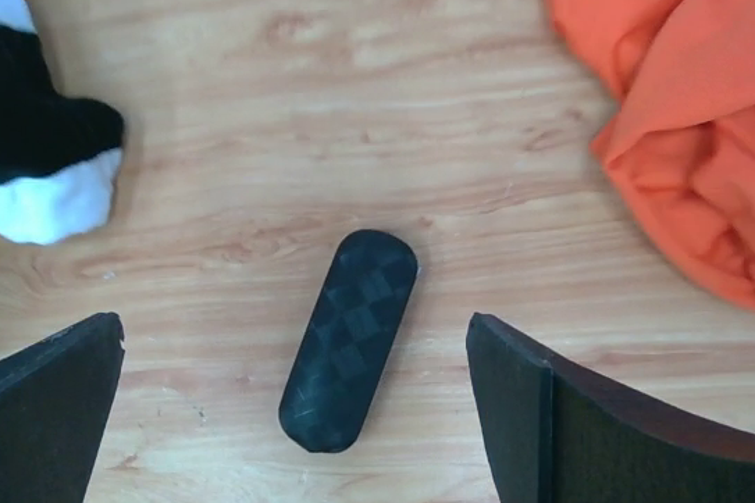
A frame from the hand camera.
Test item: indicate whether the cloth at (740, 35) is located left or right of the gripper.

right

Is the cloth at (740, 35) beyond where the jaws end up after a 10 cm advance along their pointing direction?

yep

